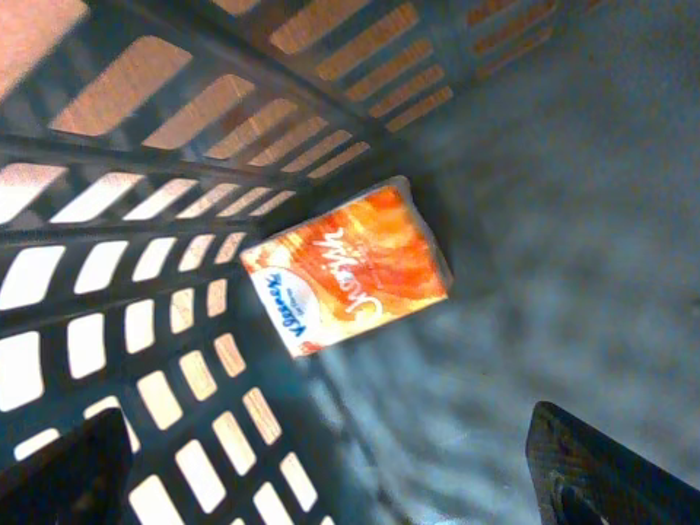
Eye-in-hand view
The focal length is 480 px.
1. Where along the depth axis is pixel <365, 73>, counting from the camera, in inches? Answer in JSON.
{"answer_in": 4.9}
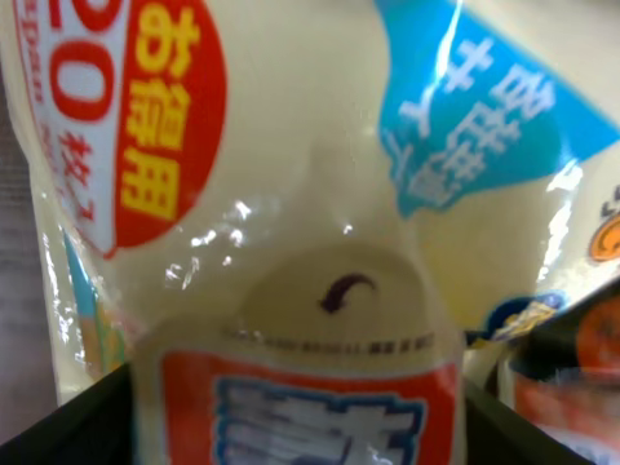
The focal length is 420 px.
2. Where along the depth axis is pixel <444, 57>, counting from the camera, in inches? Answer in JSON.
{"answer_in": 2.4}
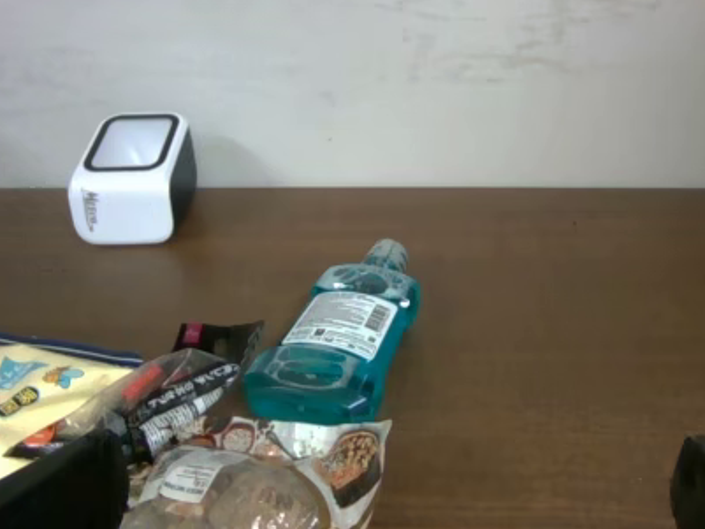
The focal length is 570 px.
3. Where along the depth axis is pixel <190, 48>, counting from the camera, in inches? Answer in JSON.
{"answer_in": 22.8}
